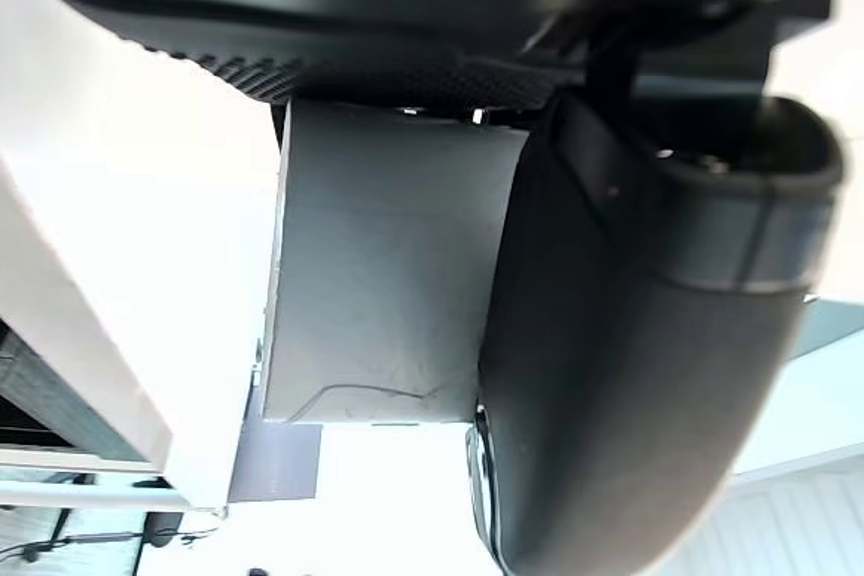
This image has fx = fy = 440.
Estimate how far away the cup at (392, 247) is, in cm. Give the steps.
Real span ≈ 6.0 cm
Opposite edges: (375, 421), (406, 118)
Span in pixels = sqrt((406 - 375)^2 + (421 - 118)^2) = 305 px
Depth = focal length * real span / span in pixels = 440 * 6.0 / 305 = 8.7 cm
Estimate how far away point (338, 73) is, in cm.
6.3
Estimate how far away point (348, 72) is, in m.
0.06
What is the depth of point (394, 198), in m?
0.08
